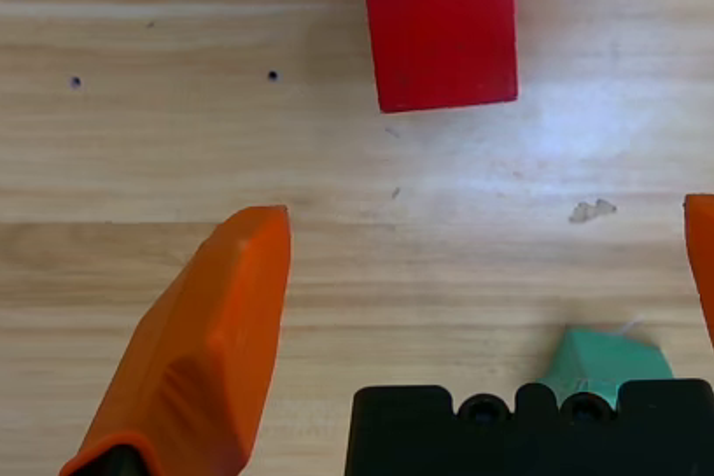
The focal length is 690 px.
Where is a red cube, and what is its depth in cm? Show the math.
Location: (441, 11)
Edges: (371, 38), (514, 25)
Size in the image = √((514 − 371)² + (38 − 25)²) = 144 px
Real size ≈ 3.9 cm
Distance from the camera = focal length × real size ÷ size in the image = 690 × 3.9 ÷ 144 = 18.7 cm
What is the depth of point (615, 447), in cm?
7.6
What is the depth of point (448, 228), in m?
0.254
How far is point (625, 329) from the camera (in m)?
0.271
